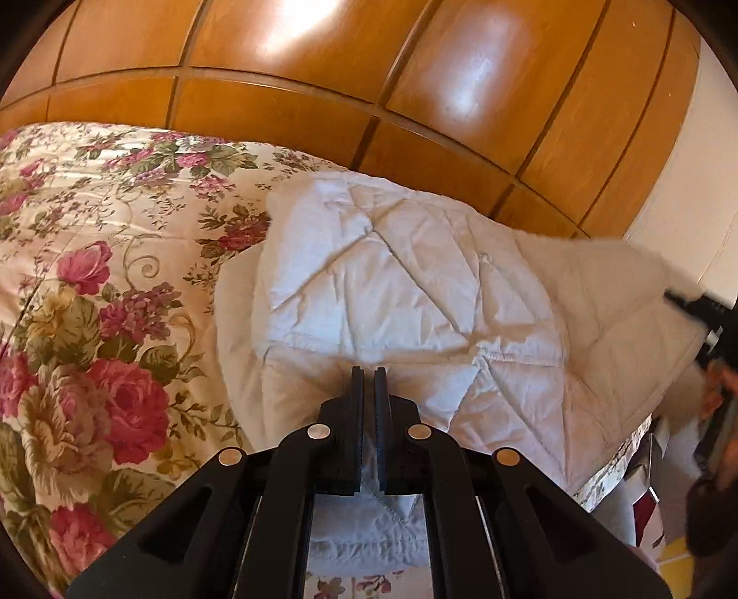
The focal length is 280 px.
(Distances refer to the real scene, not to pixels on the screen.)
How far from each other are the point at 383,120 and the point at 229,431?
1.834ft

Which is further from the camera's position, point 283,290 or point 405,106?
point 405,106

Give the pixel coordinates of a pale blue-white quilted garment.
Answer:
(415,295)

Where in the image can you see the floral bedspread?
(92, 323)

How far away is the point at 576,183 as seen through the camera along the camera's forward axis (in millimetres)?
641

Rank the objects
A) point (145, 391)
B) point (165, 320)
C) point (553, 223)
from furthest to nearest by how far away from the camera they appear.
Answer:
point (553, 223) → point (165, 320) → point (145, 391)

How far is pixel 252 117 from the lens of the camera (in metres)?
0.41

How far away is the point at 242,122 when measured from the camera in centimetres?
40.9

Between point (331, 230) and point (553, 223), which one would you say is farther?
point (553, 223)

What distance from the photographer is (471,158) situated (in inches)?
21.98

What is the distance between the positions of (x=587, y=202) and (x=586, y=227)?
11.8cm

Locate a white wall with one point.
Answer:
(683, 184)

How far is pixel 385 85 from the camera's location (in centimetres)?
41.6

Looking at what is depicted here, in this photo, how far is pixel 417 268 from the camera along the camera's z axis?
0.607ft

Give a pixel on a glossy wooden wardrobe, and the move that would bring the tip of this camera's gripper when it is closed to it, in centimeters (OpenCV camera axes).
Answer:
(369, 69), offset (0.1, -47.0, 25.7)

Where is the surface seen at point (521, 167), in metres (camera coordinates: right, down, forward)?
(0.388, -0.357, 0.589)

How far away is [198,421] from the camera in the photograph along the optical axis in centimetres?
12.0

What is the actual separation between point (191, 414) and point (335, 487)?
10.1cm

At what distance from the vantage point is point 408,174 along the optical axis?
56.6cm

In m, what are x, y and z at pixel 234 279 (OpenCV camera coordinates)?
(-0.089, -0.018, 0.173)

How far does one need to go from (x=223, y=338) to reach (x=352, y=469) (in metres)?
0.12
